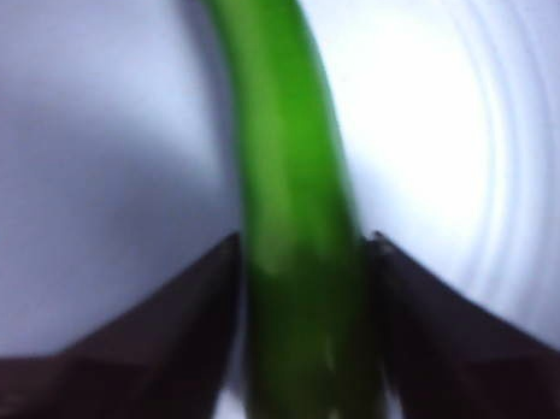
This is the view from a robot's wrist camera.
Question: Sighting down the gripper, is the pepper at pixel (284, 152) within 1 cm of that line?
Answer: Nope

